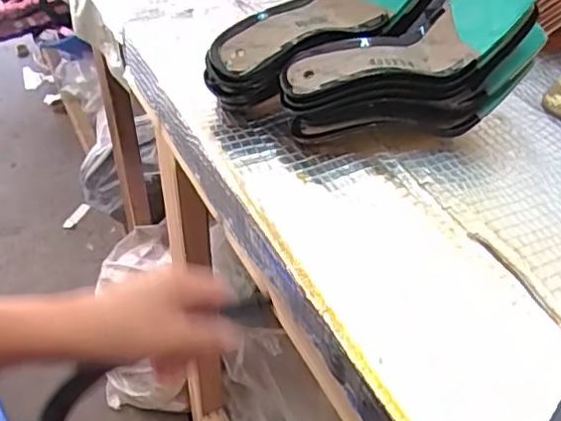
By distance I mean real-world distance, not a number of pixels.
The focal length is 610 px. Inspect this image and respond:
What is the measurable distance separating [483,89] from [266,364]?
0.562 m

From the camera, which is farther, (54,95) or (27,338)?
(54,95)

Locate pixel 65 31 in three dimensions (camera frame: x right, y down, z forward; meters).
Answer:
(-0.519, -0.433, 1.517)

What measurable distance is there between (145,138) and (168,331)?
0.847m

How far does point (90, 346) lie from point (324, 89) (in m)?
0.280

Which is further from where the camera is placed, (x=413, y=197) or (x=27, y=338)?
(x=413, y=197)

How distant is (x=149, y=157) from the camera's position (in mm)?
1179

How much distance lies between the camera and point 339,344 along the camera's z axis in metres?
0.410

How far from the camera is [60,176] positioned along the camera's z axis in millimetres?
1592

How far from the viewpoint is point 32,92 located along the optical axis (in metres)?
1.875

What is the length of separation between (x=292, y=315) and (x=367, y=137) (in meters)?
0.179

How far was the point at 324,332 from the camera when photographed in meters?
0.425

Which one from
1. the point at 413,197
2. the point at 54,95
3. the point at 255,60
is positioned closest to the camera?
the point at 413,197

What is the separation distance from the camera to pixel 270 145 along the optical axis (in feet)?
1.807

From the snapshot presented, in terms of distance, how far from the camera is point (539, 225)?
0.490 metres

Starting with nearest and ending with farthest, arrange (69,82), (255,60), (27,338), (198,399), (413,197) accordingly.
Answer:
1. (27,338)
2. (413,197)
3. (255,60)
4. (198,399)
5. (69,82)

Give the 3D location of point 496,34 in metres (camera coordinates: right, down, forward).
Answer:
(0.192, -0.157, 0.534)

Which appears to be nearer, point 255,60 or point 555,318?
point 555,318

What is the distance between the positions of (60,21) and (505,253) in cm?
134.9

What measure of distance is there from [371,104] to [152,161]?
0.705 metres

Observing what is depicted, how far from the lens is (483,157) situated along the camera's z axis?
554 mm

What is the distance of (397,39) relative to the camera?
581 millimetres

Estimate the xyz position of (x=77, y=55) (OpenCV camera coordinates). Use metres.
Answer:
(-0.497, -0.382, 1.542)
